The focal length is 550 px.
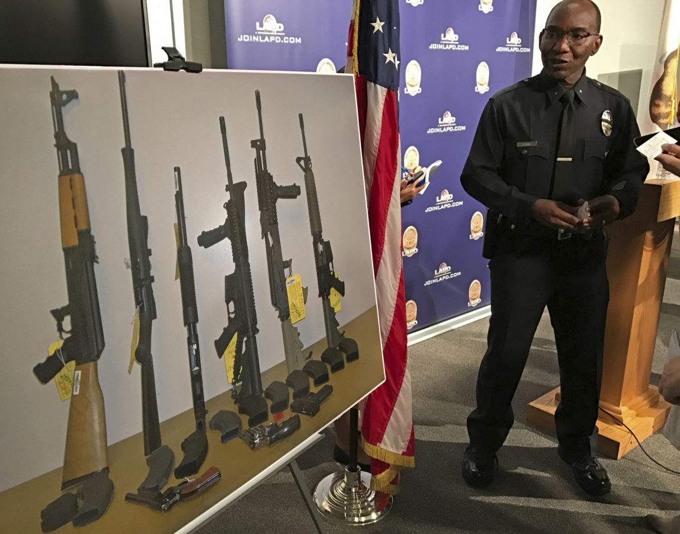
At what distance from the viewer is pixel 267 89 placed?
116cm

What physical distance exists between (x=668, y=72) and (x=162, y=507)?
362 centimetres

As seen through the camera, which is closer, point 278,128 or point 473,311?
point 278,128

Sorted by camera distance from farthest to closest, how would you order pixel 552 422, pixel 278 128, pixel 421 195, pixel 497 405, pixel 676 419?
pixel 421 195, pixel 552 422, pixel 497 405, pixel 676 419, pixel 278 128

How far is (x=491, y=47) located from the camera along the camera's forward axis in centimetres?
340

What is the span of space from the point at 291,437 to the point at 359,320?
1.21 ft

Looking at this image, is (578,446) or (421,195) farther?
(421,195)

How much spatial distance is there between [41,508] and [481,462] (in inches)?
66.0

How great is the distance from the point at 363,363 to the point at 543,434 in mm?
1390

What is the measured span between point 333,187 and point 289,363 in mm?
448

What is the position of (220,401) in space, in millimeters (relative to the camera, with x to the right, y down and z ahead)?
(-230, 258, 1055)

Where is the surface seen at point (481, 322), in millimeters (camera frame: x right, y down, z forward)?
(987, 385, 3811)

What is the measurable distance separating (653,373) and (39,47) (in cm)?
318

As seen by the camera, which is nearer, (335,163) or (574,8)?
(335,163)

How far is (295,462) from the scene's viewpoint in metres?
1.29

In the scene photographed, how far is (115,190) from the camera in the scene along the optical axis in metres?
0.88

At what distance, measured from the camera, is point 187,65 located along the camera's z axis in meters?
0.99

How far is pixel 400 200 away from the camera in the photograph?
6.18 feet

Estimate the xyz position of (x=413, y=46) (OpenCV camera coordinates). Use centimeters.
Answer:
(40, -121, 301)

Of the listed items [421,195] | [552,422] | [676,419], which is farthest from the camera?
[421,195]

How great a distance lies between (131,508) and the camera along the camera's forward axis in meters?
0.91

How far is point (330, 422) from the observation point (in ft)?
4.43

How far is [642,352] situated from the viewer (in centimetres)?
239
